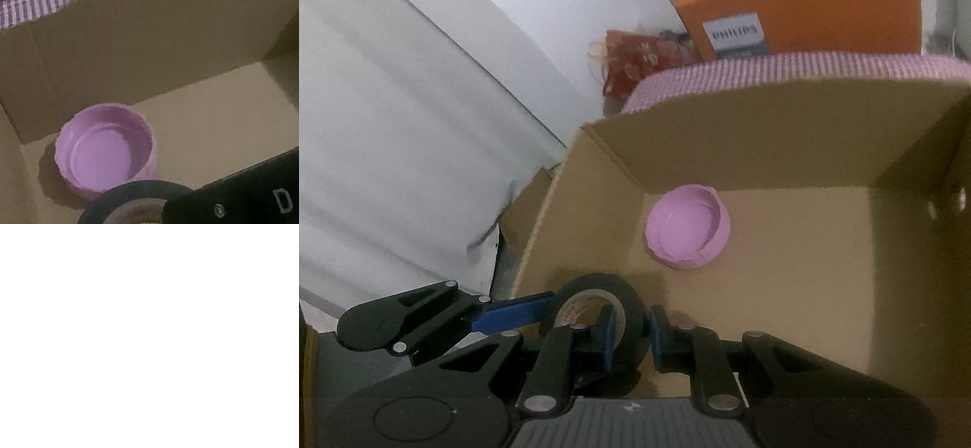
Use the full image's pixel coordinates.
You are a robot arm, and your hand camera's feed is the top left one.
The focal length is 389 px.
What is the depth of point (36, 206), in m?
0.267
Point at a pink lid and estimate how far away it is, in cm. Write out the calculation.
Pixel: (105, 160)
Opposite edges: (55, 165), (152, 132)
Size in pixels = sqrt((152 - 55)^2 + (165 - 132)^2) = 102 px
Actual size: about 7.1 cm
Distance = focal length * actual size / size in pixels = 389 * 7.1 / 102 = 27.1 cm
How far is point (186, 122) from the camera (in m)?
0.303
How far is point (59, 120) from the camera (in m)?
0.296
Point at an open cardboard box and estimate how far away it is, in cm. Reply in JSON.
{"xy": [152, 41], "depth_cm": 27.1}
